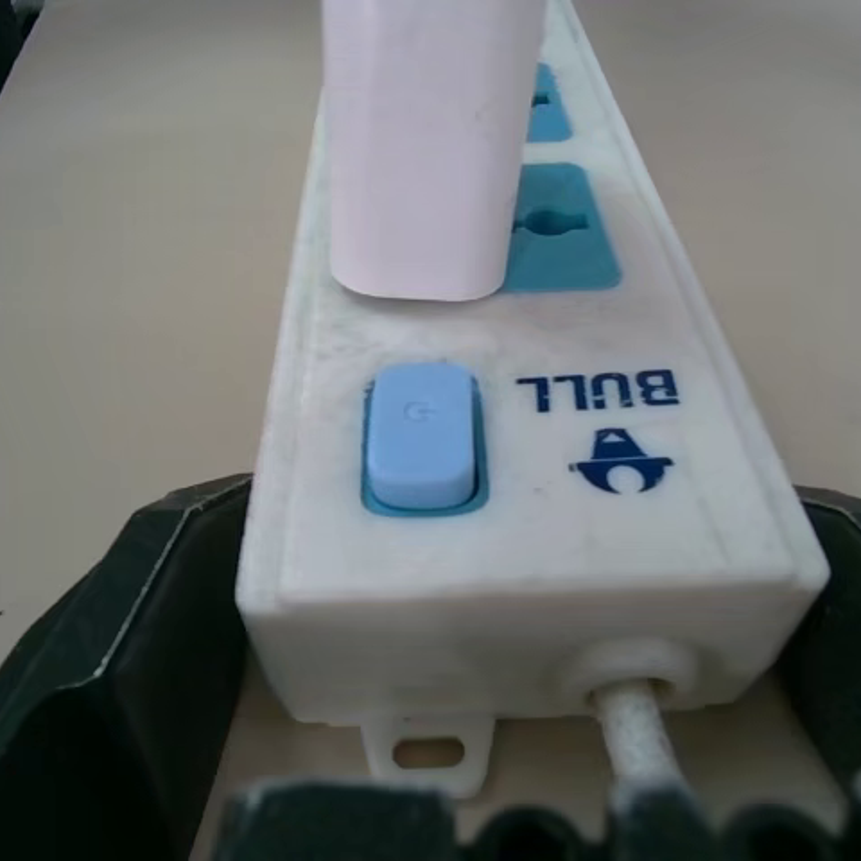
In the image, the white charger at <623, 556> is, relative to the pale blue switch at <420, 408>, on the right.
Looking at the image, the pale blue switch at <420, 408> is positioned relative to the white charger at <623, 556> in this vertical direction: up.
